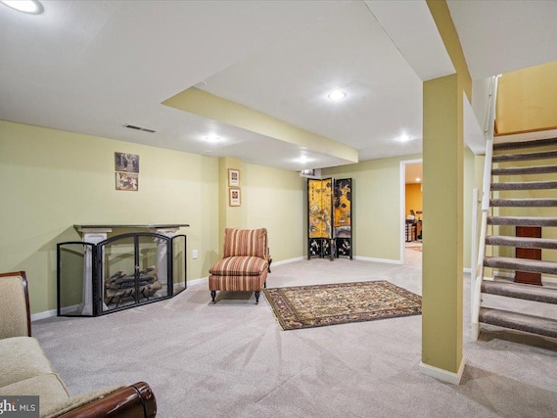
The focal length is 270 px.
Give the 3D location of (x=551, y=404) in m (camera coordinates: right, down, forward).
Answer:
(1.65, 1.18, 1.60)

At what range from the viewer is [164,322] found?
2960mm

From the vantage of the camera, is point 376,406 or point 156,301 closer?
point 376,406

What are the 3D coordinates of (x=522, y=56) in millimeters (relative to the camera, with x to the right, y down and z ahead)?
(1915, -1198, 2077)

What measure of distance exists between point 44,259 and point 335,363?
342 centimetres

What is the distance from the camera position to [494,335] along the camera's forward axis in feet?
8.30

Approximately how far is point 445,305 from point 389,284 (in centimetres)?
253

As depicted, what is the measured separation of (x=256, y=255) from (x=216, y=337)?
1614 mm

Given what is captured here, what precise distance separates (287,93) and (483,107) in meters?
2.46

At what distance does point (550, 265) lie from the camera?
7.93 feet

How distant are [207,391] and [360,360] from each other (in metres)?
1.16

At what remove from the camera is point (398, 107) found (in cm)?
314

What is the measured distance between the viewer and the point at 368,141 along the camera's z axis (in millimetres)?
4697

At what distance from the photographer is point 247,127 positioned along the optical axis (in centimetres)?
330

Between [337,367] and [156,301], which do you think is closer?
[337,367]

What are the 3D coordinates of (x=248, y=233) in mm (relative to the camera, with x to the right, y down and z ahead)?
(-465, 380, 4204)

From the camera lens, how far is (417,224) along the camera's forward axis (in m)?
10.9

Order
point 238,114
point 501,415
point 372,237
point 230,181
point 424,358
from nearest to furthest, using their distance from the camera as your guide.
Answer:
1. point 501,415
2. point 424,358
3. point 238,114
4. point 230,181
5. point 372,237

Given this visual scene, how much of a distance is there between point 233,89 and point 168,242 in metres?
2.33

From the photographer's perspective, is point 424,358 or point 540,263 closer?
point 424,358

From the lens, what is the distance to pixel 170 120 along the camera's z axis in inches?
120

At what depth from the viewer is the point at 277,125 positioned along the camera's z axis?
3.70 meters

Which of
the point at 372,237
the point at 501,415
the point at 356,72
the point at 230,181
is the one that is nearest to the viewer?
the point at 501,415
